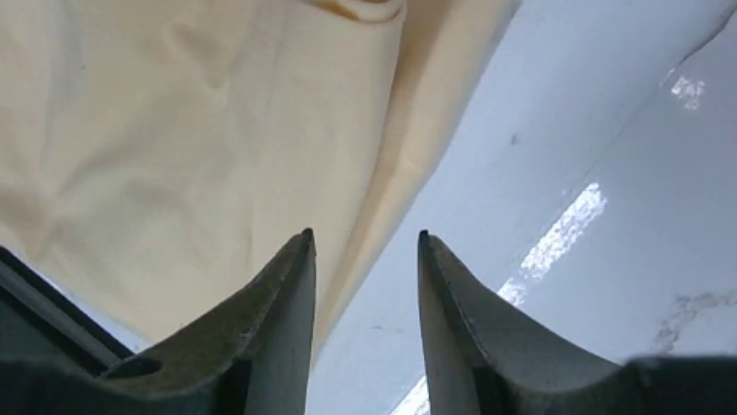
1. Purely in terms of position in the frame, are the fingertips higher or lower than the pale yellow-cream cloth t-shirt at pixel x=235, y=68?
In the frame, the fingertips appear lower than the pale yellow-cream cloth t-shirt at pixel x=235, y=68.
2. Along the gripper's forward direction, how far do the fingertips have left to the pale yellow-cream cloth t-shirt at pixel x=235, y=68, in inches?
3.6 in forward.
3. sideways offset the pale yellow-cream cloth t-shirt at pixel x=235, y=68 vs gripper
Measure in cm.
It's 4.8 cm to the left.
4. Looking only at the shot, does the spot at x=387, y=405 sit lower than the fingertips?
Yes.
